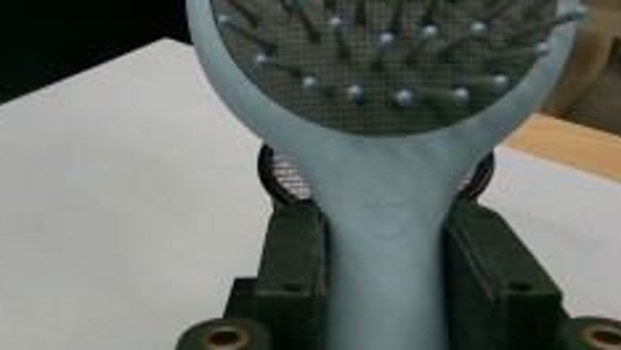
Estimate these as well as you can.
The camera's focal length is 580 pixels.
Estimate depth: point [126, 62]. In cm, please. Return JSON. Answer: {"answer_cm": 57.5}
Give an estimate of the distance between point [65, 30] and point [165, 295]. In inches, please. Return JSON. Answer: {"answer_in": 34.3}
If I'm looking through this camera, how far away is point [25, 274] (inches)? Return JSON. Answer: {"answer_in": 12.8}
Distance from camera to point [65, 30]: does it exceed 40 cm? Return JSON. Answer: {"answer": true}
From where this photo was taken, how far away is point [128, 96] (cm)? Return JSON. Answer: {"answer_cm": 50.7}
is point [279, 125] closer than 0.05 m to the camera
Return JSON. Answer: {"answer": false}
